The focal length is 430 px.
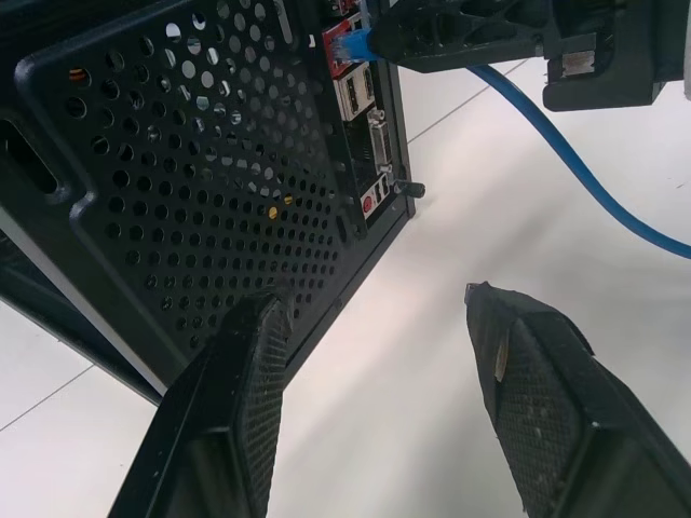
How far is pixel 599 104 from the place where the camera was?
11.8cm

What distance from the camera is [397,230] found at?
0.284 metres

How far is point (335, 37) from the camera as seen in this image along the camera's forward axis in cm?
18.9

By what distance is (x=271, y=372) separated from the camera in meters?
0.081

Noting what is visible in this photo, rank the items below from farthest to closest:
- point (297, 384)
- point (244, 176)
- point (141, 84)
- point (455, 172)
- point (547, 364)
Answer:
point (455, 172) → point (297, 384) → point (244, 176) → point (141, 84) → point (547, 364)

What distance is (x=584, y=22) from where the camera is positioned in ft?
0.356

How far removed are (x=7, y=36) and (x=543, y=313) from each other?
0.132 m

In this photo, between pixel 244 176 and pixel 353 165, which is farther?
pixel 353 165

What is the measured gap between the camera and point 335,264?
23.1 cm

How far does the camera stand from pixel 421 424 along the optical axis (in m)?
0.185

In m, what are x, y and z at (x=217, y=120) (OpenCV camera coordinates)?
(-0.045, -0.050, 0.150)

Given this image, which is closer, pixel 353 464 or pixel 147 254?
pixel 147 254

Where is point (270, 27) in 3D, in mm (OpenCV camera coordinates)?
(-28, -89, 160)

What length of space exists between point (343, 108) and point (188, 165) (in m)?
0.092

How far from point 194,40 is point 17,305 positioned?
0.292m

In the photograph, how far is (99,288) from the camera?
0.126m

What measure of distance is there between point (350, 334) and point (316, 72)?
133 millimetres

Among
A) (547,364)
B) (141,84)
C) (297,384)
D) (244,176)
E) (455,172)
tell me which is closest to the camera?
(547,364)

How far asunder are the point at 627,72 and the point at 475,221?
0.557 feet

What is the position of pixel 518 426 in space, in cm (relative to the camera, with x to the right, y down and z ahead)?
(3.0, 2.9, 7.4)

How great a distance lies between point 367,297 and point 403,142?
0.318 feet

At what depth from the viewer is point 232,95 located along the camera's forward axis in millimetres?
153
